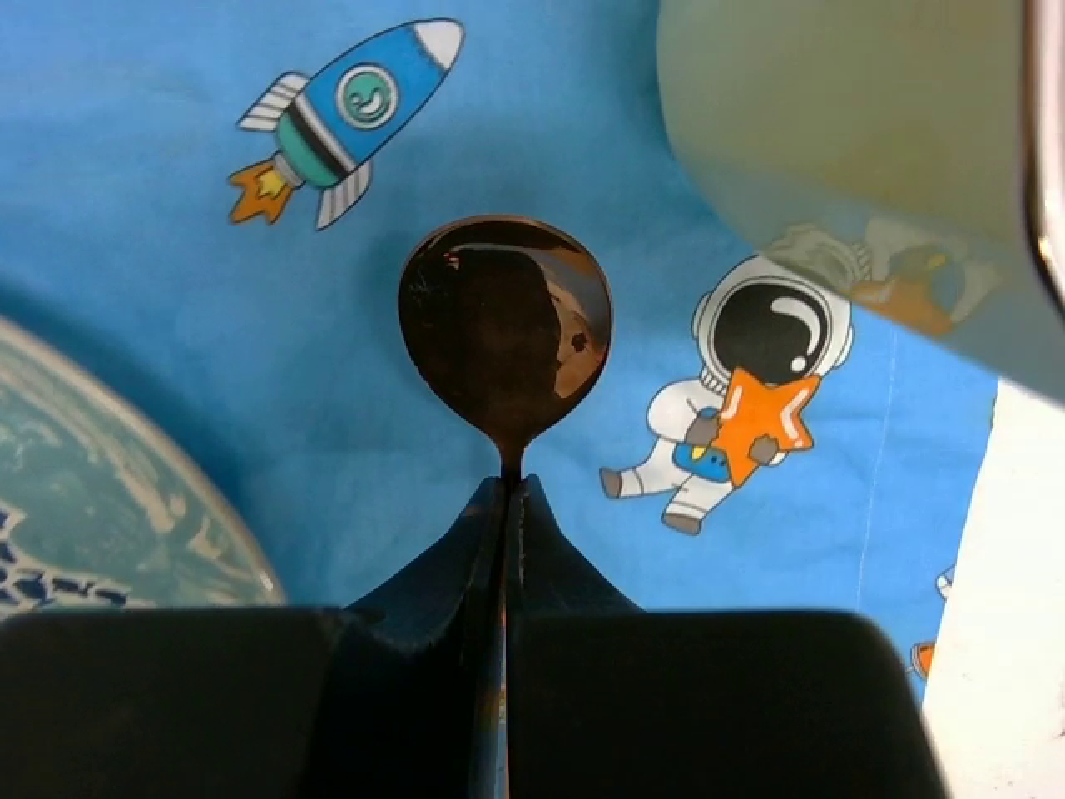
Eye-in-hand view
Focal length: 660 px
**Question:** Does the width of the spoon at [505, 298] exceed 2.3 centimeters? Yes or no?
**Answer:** Yes

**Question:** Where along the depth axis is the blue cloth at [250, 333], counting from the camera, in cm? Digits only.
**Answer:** 14.8

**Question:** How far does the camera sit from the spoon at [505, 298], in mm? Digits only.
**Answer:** 123

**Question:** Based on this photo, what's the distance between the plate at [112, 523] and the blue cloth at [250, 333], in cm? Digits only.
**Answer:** 5.2

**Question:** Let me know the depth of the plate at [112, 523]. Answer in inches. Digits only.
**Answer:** 5.7

